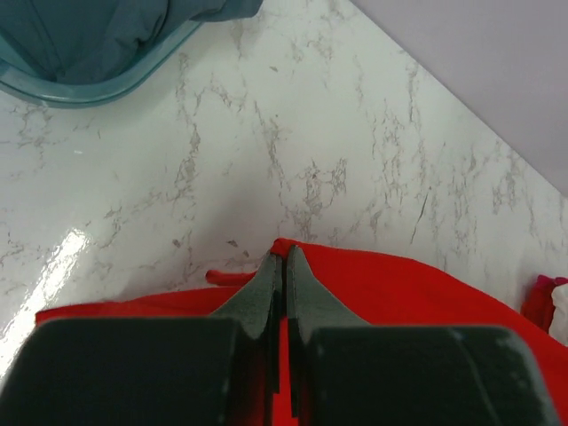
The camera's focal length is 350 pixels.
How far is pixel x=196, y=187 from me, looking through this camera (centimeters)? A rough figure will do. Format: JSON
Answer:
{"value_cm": 39}
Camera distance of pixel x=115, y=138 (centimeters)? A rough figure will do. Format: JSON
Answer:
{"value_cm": 36}
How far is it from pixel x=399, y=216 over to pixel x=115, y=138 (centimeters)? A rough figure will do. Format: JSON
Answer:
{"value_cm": 38}
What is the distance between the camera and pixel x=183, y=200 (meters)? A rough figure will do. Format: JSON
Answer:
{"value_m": 0.38}
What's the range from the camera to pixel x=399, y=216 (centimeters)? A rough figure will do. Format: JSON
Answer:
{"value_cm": 51}
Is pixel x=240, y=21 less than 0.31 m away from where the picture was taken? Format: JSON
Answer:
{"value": false}
